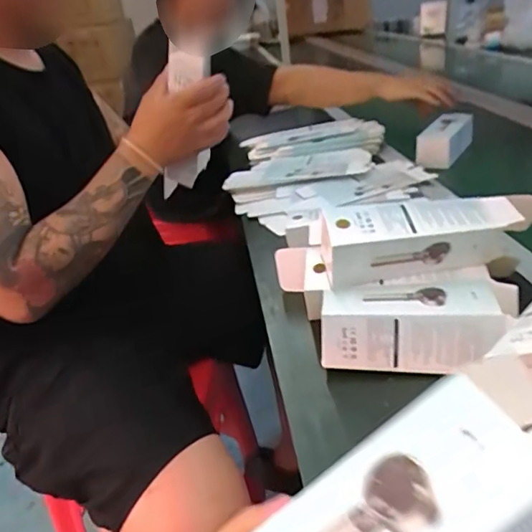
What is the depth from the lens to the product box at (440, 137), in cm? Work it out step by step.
Opposite edges: (416, 140), (472, 140)
Real span parallel to the image plane ≈ 11.3 cm
Span in pixels = 472 - 416 = 56 px
Focal length ≈ 500 px
Distance from the camera = focal length * real span / span in pixels = 500 * 11.3 / 56 = 100.9 cm
